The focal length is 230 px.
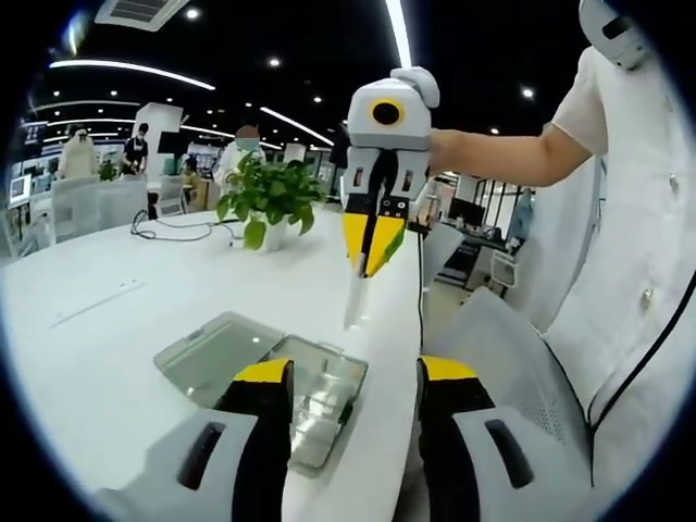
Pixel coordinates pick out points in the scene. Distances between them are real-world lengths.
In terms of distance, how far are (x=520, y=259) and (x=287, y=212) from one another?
2.643m

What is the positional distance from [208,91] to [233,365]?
18.167 feet

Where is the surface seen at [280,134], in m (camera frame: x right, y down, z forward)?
(-1.844, -3.168, 4.968)

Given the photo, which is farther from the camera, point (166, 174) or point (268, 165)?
point (166, 174)

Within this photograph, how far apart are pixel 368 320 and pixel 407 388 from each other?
0.182 meters

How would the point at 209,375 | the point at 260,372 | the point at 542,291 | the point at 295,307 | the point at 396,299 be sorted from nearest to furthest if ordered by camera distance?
the point at 260,372
the point at 209,375
the point at 295,307
the point at 396,299
the point at 542,291

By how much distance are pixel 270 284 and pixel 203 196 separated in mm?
4476

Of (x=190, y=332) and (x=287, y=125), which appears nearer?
(x=190, y=332)

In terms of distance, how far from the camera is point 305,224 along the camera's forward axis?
0.702 meters

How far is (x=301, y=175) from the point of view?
657mm

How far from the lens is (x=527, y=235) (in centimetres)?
213.2

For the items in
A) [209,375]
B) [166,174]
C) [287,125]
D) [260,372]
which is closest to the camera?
[260,372]

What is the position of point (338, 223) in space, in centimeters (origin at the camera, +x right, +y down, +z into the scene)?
(-9.0, -23.0, 144.8)

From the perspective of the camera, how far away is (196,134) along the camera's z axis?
12.691 feet

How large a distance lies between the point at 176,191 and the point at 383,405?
3.117 meters

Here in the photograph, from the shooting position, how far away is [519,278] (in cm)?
214.2

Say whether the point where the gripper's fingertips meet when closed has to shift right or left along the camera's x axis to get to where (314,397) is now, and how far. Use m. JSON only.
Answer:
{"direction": "left", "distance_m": 0.051}

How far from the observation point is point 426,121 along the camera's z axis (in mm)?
169

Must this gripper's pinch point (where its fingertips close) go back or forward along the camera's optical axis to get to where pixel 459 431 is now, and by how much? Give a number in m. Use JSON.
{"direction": "back", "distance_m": 0.067}

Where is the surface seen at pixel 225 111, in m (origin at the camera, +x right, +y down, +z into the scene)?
(-2.950, -3.431, 3.874)

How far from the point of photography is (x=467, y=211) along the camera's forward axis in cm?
310.5

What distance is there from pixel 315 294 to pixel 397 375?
10.48 inches

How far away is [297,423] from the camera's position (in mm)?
201

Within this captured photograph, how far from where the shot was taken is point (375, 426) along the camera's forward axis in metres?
0.216

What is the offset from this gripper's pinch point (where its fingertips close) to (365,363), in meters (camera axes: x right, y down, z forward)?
(0.012, 0.070, 0.146)

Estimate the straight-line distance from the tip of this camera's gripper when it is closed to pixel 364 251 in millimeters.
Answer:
82

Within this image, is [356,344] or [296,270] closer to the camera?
[356,344]
